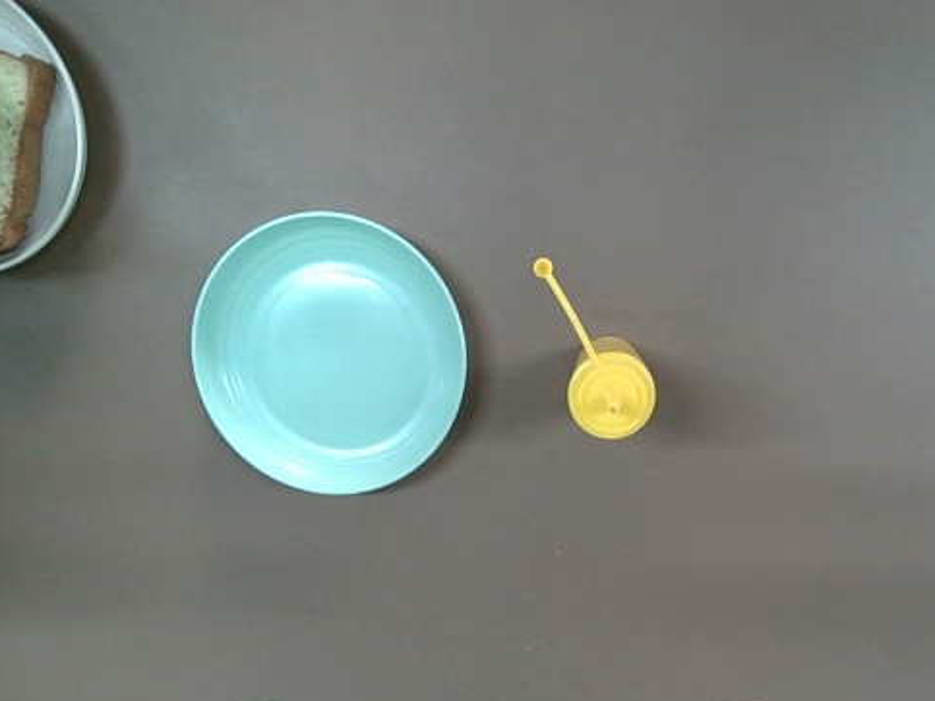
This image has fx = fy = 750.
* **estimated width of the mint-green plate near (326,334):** 20 centimeters
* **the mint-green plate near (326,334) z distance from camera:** 55 centimeters
